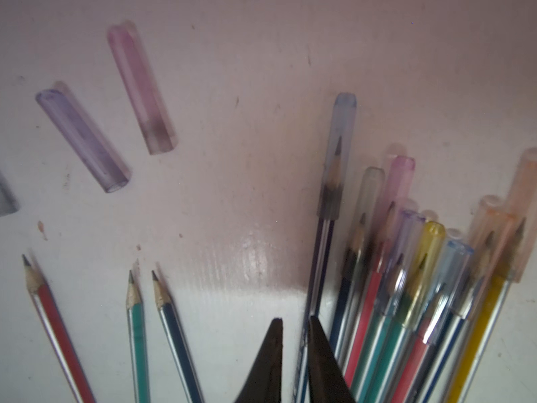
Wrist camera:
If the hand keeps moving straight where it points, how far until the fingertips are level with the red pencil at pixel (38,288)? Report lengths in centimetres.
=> about 3.4 cm
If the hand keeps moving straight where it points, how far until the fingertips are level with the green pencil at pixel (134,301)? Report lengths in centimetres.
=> about 2.7 cm
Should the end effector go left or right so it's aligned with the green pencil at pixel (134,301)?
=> left
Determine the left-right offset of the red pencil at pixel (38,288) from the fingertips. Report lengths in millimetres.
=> left 154 mm
